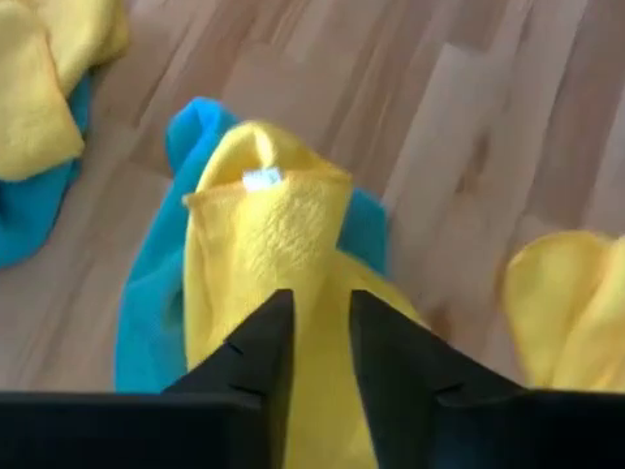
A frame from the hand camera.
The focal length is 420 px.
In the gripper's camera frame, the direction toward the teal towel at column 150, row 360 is down.
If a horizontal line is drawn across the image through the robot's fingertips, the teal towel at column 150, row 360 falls below it.
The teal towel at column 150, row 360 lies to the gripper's left.
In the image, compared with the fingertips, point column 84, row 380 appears lower.
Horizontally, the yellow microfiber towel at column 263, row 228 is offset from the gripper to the left.
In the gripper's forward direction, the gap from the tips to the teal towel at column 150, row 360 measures 4 inches.
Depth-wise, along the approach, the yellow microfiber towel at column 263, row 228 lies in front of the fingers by 4 inches.
